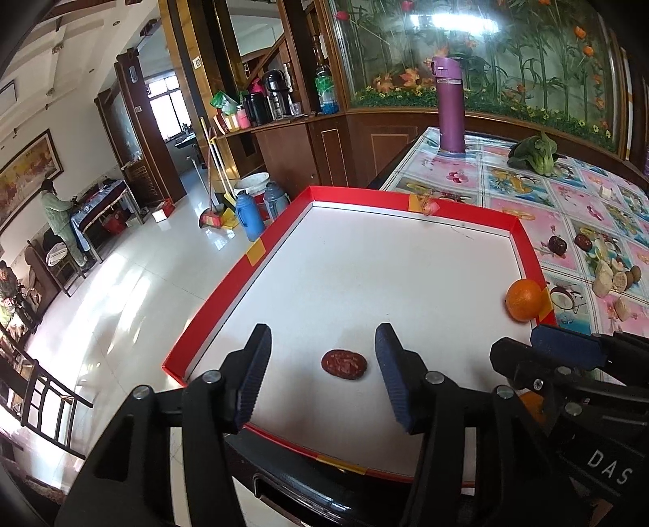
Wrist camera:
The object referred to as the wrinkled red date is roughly 2.8 cm long.
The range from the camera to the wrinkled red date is 14.3 cm.
